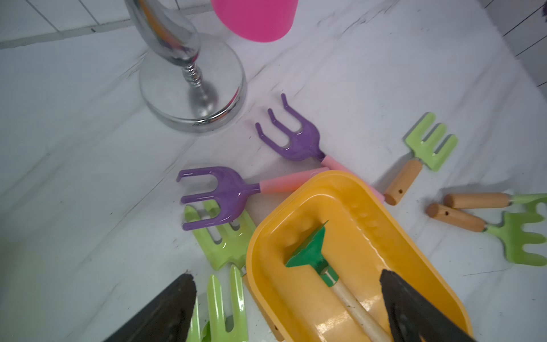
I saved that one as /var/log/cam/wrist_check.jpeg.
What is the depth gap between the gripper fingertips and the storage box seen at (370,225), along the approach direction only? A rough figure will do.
Approx. 0.13 m.
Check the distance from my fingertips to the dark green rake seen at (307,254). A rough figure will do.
Approx. 0.16 m.
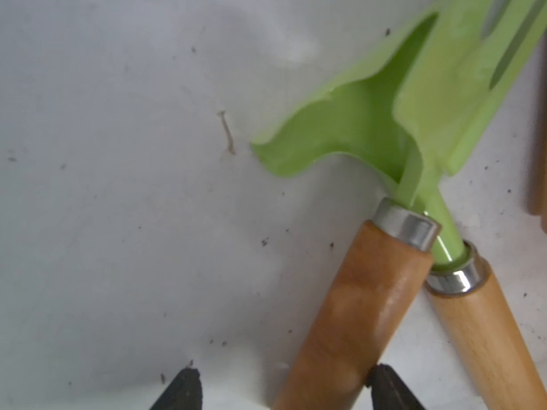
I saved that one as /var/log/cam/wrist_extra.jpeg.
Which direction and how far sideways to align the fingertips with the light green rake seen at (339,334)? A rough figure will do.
0.02 m right.
